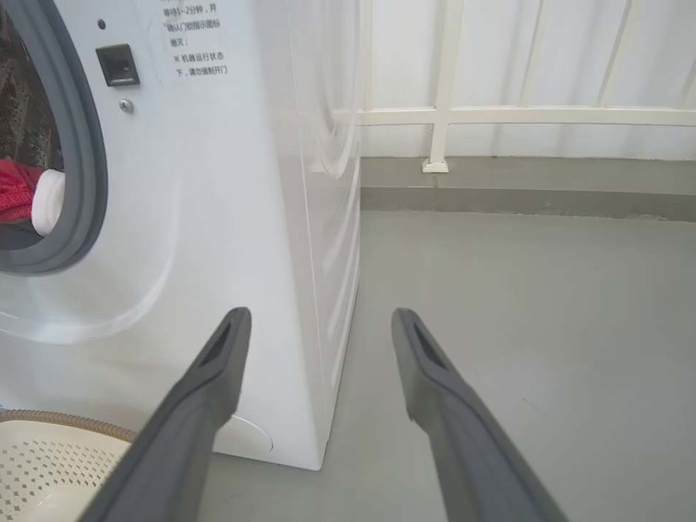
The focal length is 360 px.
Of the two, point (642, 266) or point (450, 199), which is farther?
point (450, 199)

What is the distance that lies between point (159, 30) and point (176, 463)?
20.4cm

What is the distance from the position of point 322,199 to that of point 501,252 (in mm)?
676

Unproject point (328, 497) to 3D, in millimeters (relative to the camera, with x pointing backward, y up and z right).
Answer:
(-420, -296, -23)

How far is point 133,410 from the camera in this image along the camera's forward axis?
40.1 centimetres

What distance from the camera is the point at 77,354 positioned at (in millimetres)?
347

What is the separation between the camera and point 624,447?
0.482 meters

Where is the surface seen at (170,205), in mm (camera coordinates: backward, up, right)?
(-248, 41, -129)

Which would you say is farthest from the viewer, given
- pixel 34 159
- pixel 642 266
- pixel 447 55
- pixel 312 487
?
pixel 447 55

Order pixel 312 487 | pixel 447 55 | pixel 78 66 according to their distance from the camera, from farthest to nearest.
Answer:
pixel 447 55 → pixel 312 487 → pixel 78 66

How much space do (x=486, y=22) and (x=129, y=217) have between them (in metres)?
1.103

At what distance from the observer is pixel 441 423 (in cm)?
7.5

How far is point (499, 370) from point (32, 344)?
654mm

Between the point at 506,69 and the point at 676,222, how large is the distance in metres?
0.600

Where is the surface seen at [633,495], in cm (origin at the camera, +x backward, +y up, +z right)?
(-43.0, -28.5, 34.7)

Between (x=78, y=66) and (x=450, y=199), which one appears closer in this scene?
(x=78, y=66)

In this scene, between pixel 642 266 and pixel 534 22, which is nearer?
pixel 642 266

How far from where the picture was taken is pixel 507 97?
1.103 m

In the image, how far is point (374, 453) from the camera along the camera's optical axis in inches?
18.50

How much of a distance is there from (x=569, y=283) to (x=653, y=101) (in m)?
0.663

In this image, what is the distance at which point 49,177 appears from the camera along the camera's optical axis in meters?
0.315

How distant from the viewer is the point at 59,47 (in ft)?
0.659

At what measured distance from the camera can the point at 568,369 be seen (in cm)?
59.5
